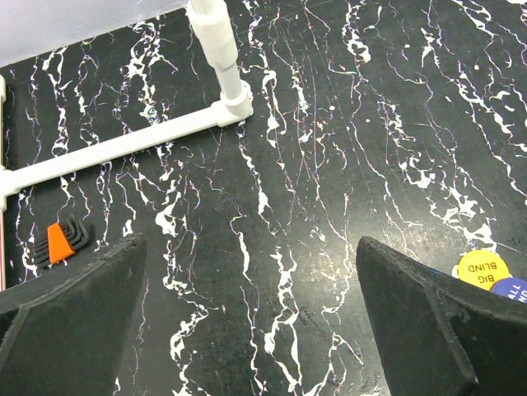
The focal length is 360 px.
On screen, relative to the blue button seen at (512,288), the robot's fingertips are higher.
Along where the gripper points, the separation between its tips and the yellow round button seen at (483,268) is 10 centimetres.
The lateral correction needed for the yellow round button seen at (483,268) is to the right.
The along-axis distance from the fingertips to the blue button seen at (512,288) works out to 8 centimetres.
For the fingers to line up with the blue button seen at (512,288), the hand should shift 26 centimetres to the right.
